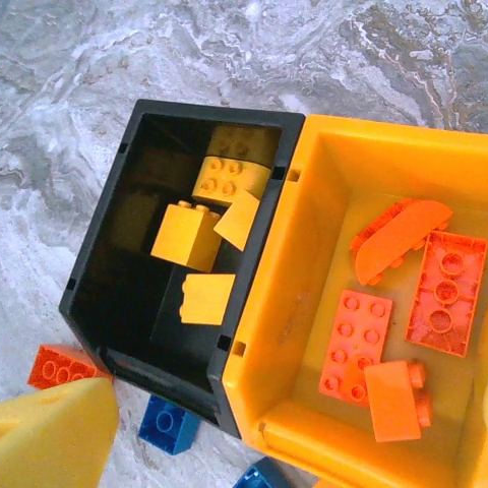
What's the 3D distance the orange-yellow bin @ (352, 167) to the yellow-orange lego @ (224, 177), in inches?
4.0
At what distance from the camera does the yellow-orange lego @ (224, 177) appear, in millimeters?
285
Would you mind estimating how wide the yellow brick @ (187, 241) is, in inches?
1.7
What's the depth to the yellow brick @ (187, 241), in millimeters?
268
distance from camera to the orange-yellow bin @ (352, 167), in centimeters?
22.8
